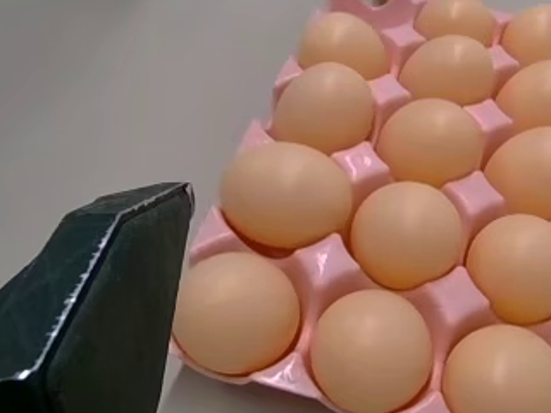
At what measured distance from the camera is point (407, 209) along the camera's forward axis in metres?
0.232

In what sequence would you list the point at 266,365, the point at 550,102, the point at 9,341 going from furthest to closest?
the point at 550,102 → the point at 266,365 → the point at 9,341

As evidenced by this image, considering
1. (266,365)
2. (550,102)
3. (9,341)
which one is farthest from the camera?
(550,102)

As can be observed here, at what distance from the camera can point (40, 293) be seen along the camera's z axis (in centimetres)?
6.8

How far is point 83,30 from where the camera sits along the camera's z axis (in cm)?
36.4

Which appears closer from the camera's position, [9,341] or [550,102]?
[9,341]

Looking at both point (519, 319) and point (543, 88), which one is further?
point (543, 88)

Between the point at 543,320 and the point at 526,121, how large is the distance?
97 millimetres

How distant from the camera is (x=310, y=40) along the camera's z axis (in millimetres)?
305

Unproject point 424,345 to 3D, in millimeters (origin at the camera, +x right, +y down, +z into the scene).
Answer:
(45, 41, 205)

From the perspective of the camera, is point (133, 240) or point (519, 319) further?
point (519, 319)

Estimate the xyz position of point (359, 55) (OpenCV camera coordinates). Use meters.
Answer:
(0.038, -0.068, 0.298)

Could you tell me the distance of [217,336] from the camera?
0.696 feet

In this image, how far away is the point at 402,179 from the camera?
26.1 cm

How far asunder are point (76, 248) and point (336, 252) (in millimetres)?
167

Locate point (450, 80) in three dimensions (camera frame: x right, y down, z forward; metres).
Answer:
(0.076, -0.056, 0.287)

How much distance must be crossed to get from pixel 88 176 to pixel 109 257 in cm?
23.7

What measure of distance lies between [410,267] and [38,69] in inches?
8.51

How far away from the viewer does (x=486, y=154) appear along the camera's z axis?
275mm

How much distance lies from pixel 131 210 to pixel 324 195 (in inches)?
6.33

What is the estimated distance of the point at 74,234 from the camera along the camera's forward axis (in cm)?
7.6

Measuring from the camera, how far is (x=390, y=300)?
0.699 feet
